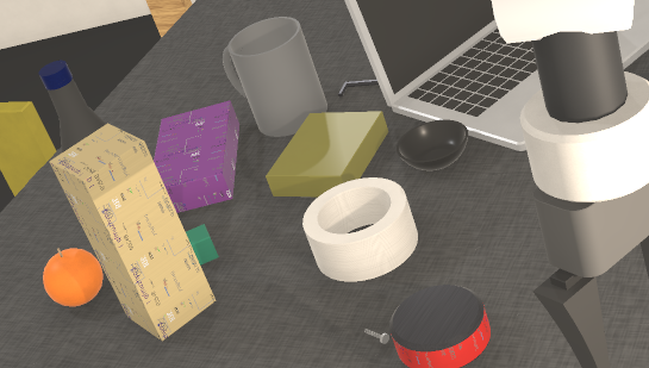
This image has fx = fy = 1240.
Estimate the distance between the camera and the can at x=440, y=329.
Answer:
1.07 m
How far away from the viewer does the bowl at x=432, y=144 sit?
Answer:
1.37 m
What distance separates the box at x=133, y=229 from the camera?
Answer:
1.17 m
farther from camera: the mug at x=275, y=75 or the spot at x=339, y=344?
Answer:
the mug at x=275, y=75
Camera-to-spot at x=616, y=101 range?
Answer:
0.64 m
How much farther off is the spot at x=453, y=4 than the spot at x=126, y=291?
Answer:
0.26 m
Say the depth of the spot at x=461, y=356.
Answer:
1.06 m
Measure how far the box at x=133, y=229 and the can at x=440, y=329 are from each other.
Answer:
0.31 m
